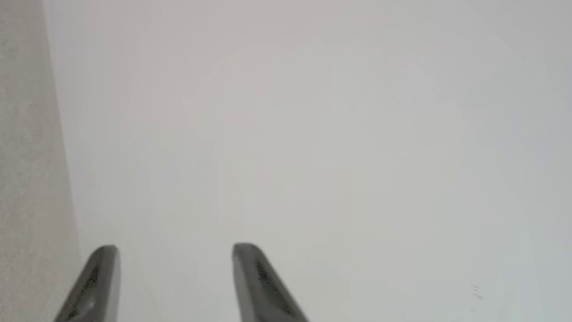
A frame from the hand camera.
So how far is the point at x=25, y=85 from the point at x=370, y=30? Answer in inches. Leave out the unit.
15.2
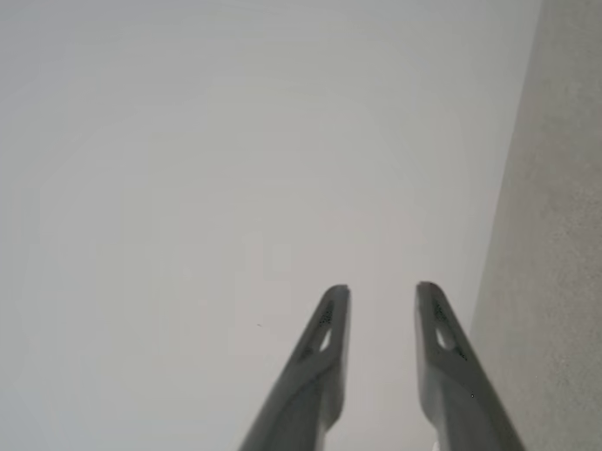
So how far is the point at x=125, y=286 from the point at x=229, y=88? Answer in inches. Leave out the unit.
13.3
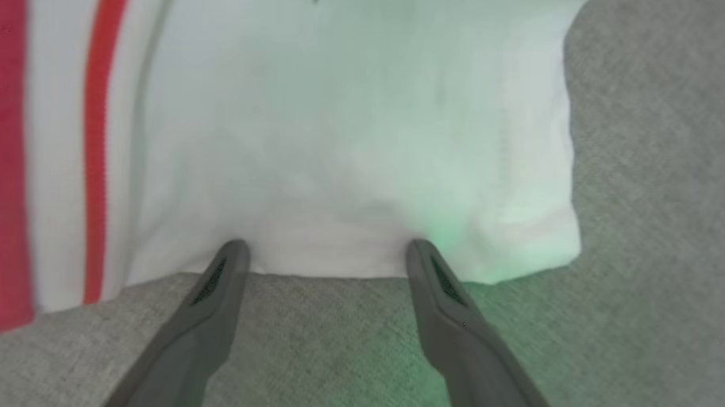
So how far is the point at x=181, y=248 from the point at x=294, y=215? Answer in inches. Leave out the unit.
1.2
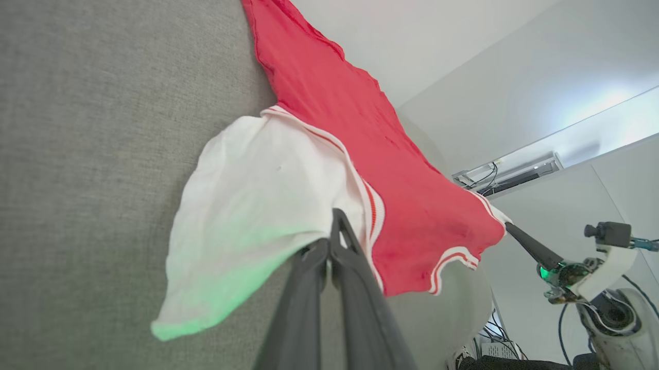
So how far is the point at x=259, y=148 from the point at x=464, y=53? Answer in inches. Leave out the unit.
27.9
